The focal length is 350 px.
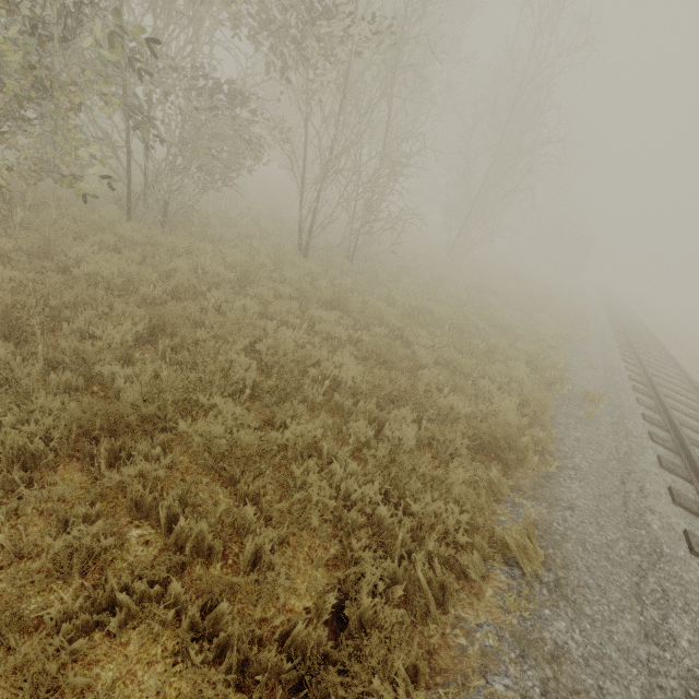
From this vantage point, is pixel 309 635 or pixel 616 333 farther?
pixel 616 333

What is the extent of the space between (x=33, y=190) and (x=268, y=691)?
32.3 feet

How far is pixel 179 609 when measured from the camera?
2.56 metres

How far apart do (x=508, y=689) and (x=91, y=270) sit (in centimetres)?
693

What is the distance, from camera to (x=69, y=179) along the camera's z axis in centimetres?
532

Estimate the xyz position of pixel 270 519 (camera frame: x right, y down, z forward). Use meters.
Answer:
(-0.78, 1.68, 3.45)

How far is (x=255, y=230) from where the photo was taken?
1130cm

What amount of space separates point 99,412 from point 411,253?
16639 mm

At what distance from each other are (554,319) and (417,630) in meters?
14.3

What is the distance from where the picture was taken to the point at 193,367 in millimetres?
4922

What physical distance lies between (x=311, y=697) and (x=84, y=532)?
1.84 m

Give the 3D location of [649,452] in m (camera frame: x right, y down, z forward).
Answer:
(5.08, 1.75, 5.92)

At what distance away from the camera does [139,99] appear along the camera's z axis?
7938 mm

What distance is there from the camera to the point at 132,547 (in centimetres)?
285

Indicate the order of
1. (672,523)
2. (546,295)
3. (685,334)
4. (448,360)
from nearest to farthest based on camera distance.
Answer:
(672,523)
(448,360)
(546,295)
(685,334)

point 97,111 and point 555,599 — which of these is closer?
point 555,599

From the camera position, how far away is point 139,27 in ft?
15.1

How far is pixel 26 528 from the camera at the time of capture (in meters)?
2.73

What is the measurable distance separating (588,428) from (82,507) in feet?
24.2

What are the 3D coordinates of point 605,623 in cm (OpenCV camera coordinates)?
(221, 236, 302)

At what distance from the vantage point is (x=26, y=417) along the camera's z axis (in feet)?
10.6

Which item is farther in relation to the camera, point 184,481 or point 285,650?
point 184,481

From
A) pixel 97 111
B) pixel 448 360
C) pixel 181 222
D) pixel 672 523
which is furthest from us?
pixel 97 111
